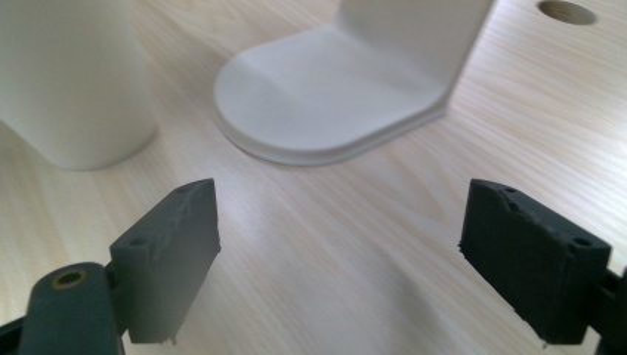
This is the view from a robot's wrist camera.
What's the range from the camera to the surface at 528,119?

19.3 centimeters

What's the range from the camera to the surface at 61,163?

14.5 centimeters

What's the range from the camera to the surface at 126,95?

13.9 centimeters

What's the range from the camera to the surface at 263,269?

12.5 centimeters

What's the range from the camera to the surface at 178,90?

19.1 centimeters

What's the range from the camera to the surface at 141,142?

15.7 centimeters

